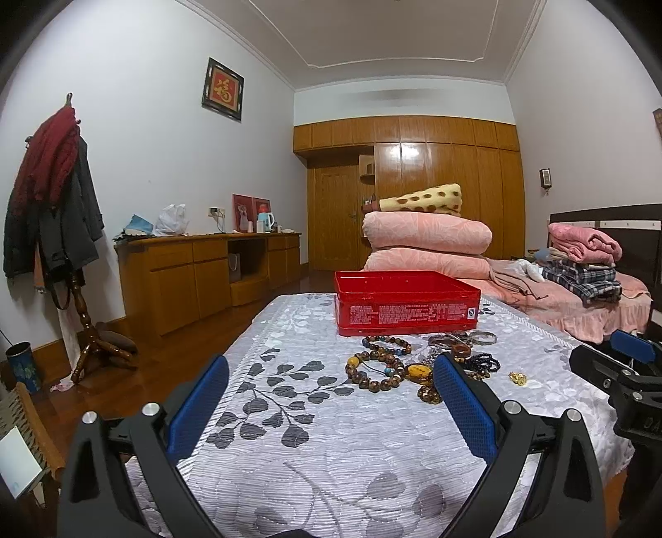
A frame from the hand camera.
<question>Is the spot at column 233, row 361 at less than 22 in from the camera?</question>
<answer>yes</answer>
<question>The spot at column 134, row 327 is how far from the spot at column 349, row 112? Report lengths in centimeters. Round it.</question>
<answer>About 398 cm.</answer>
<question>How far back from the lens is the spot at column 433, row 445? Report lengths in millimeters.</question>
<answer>The camera is 153 mm from the spot at column 433, row 445.</answer>
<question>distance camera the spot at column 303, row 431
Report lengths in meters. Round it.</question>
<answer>Looks like 0.18 m.</answer>
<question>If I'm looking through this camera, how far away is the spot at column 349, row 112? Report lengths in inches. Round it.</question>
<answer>The depth is 133 in.</answer>
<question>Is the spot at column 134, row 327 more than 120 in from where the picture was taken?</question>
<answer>no</answer>
